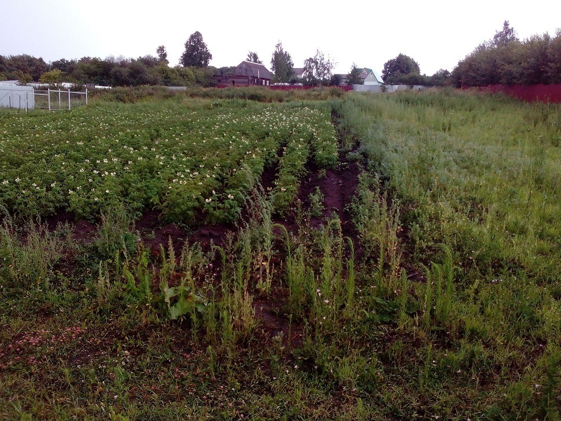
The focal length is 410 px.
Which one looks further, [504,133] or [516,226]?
[504,133]

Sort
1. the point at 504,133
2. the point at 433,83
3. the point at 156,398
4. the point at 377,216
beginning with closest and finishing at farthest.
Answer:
the point at 156,398 → the point at 377,216 → the point at 504,133 → the point at 433,83

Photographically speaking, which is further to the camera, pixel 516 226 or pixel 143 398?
pixel 516 226

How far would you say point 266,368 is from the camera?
3.52 meters

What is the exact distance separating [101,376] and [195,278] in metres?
1.54

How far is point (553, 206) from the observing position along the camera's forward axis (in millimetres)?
6858

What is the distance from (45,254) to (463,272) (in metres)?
4.99

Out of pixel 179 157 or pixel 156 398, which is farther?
pixel 179 157

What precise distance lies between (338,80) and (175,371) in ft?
201

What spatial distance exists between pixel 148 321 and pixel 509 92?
23.7 meters

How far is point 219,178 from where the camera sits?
25.4ft

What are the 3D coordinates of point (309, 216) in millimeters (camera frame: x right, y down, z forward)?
(442, 96, 6235)

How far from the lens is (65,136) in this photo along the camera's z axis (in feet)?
40.1

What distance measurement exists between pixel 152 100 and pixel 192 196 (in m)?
27.1

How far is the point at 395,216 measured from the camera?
5967 millimetres

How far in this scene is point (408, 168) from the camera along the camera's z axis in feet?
27.5

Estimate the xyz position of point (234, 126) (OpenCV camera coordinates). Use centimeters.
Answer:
(-158, -284, 1394)

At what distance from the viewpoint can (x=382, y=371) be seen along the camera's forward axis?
136 inches

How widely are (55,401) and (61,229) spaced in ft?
11.0

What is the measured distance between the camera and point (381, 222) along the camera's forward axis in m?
5.47

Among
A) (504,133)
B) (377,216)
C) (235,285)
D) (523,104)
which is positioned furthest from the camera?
(523,104)

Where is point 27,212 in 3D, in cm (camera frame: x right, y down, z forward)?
(-384, 3, 622)

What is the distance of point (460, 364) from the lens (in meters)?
3.49
